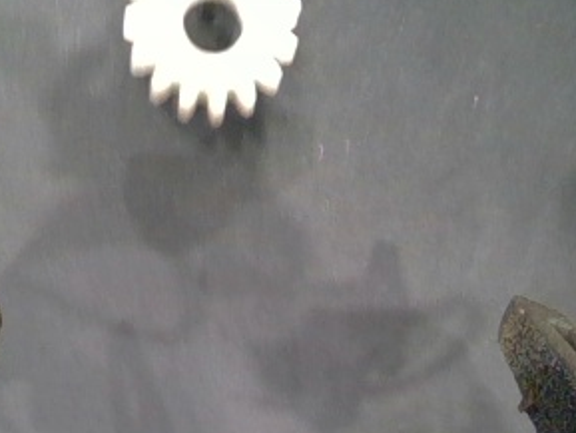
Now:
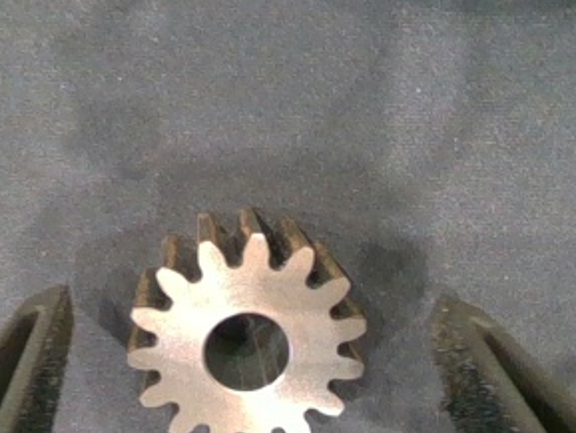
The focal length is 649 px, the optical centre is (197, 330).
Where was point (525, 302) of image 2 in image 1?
[416, 54]
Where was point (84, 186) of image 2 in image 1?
out of view
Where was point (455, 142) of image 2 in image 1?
out of view
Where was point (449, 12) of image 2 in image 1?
out of view
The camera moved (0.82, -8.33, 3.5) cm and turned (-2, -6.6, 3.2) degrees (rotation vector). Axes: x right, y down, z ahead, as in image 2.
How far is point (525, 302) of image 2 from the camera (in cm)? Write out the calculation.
Same point in image 1: (416, 54)
Lens distortion: small
Without the rotation = (416, 54) rotated by (2, 6.6, -3.2) degrees = (490, -2)
Parallax in y = -2 − 302 = -304 px
Pixels from centre = -2 − 330 = -332 px
Depth = (focal length × move down − pixels from centre × move ahead) ÷ parallax = (649 × (-8.33) − (-332) × 3.5) ÷ (-304) = (-5406.17 − (-1162)) ÷ (-304) = -4244.17 ÷ (-304) = 14.0 cm
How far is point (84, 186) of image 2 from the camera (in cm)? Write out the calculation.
Same point in image 1: out of view, so can't triangulate
Depth by eye ≈ 12.7 cm
